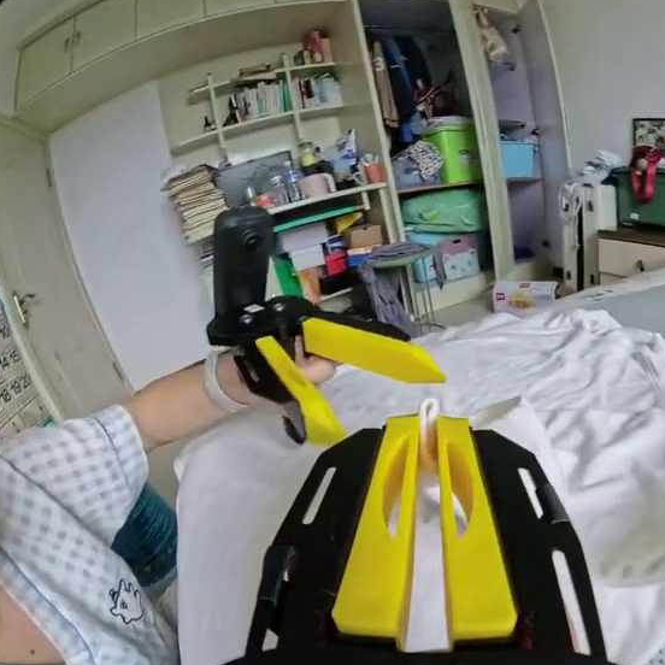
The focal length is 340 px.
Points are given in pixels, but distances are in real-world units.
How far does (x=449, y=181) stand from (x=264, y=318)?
2.222 m

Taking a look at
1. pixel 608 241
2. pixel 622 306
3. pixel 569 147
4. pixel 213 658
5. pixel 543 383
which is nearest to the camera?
pixel 213 658

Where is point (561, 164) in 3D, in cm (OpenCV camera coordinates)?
(143.5, -126.9, 190.1)

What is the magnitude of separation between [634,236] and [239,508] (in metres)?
1.886

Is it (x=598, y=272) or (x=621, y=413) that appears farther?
(x=598, y=272)

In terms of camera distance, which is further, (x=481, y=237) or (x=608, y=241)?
(x=481, y=237)

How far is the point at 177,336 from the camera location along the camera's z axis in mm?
2516

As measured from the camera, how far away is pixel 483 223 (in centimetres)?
215.2

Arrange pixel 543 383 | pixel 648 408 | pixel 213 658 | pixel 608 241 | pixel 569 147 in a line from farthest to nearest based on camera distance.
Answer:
pixel 569 147, pixel 608 241, pixel 543 383, pixel 648 408, pixel 213 658

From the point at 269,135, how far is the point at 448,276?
1.589 metres

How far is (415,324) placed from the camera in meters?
2.014

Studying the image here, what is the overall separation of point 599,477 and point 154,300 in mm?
2693

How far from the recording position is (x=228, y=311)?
26.8 centimetres

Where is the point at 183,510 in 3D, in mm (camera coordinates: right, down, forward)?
(-189, 193, 359)

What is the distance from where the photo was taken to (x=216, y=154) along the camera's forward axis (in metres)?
2.226

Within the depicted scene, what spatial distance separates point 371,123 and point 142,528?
87.01 inches

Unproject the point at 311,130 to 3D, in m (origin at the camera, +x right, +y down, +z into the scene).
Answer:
(-0.223, -1.432, 2.316)

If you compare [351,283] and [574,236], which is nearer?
[574,236]

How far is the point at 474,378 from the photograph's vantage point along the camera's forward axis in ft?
1.350

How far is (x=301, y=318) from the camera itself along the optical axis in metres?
0.248

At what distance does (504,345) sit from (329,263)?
196.9cm

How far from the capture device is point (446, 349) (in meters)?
0.515

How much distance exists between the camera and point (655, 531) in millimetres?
134
